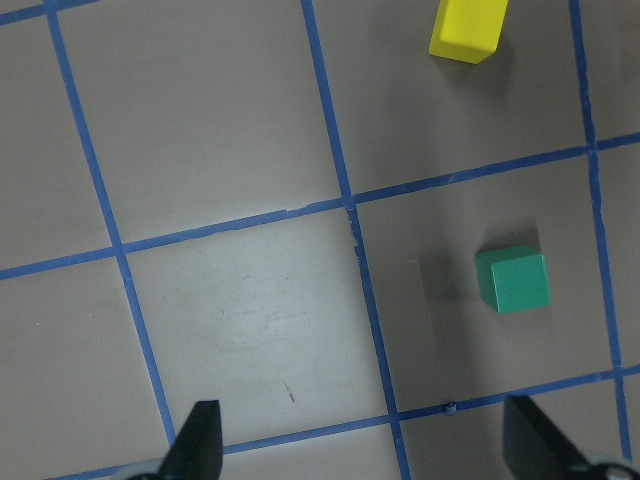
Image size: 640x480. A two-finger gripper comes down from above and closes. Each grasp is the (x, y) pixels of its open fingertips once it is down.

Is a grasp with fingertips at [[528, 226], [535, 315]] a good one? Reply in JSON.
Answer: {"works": true}

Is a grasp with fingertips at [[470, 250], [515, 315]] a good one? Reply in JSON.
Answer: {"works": true}

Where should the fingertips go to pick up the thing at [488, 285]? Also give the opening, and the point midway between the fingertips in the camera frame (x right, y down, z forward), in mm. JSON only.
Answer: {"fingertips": [[504, 232], [511, 319]], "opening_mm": 88, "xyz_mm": [180, 34, 451]}

